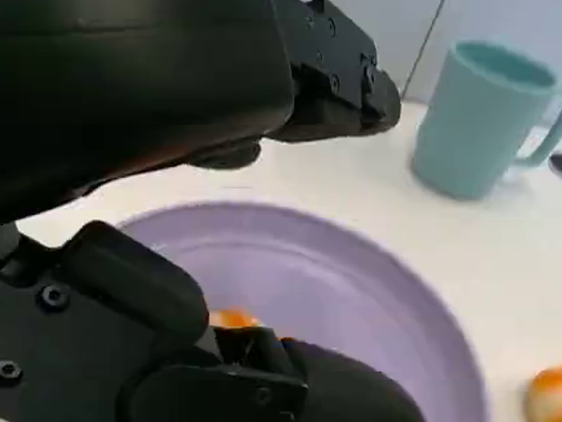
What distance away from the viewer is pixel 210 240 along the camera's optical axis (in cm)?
26.7

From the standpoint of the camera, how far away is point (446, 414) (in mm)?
213

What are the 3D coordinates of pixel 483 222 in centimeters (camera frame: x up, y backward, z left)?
(-0.8, -35.4, -13.9)

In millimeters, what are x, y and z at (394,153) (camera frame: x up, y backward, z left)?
(44, -400, -86)

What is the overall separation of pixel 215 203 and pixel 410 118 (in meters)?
0.241

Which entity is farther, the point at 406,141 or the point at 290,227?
the point at 406,141

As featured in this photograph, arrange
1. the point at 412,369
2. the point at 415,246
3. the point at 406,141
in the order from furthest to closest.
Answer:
the point at 406,141 > the point at 415,246 > the point at 412,369

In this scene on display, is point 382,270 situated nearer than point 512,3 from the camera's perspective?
Yes

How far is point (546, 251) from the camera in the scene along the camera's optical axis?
0.341 m

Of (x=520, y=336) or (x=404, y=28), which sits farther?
(x=404, y=28)

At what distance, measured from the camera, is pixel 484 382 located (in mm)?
212

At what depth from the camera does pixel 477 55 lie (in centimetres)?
35.4

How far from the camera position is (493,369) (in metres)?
0.255

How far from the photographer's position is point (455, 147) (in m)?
0.355

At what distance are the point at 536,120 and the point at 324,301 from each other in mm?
198

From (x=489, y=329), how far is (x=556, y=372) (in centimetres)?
5.0

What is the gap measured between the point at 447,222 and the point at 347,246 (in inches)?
4.22

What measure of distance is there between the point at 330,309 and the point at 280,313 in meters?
0.026

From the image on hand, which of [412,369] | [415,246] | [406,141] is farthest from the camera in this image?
[406,141]

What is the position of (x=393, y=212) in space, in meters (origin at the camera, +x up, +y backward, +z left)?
(-0.002, -0.344, -0.074)

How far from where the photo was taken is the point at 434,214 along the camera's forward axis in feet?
1.148

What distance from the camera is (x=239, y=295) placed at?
0.254m

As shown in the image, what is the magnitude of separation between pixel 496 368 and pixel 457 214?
0.127 meters
